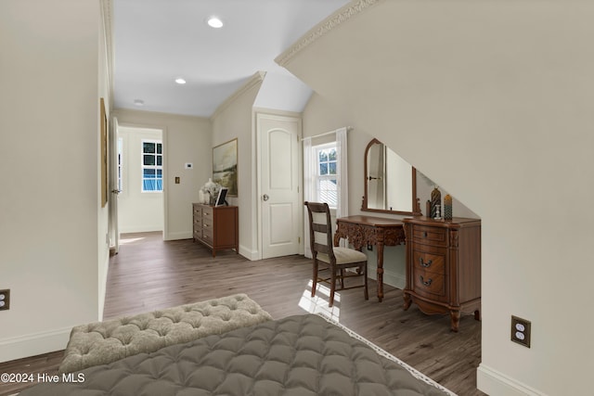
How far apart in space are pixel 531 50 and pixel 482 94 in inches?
9.7

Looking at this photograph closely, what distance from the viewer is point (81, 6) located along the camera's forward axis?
2.25m

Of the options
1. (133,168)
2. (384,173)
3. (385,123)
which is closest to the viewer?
(385,123)

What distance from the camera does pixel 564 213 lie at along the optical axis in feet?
4.57

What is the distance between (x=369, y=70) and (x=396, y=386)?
156 cm

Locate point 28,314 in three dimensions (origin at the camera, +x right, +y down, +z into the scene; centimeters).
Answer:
(-181, 79, 213)

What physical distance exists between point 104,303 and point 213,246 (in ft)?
7.15

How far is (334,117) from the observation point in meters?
4.39

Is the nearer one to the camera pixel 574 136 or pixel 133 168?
pixel 574 136

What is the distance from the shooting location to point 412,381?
97 cm

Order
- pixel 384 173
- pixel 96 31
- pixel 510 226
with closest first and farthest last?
pixel 510 226, pixel 96 31, pixel 384 173

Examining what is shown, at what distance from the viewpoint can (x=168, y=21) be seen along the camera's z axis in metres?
3.08

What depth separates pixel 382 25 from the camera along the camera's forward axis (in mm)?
1600

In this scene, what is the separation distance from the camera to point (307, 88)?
478 cm

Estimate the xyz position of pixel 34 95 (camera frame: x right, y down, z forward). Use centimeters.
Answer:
(-176, -68, 212)

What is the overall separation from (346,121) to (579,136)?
296cm

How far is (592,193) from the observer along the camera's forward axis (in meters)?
1.30

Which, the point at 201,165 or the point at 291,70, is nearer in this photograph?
the point at 291,70

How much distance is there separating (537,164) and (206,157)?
6.43 meters

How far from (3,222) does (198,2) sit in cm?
225

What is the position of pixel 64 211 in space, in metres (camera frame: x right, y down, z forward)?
(-1.64, 0.10, 2.23)

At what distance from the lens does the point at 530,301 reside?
153cm

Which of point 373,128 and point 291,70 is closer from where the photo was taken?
point 373,128
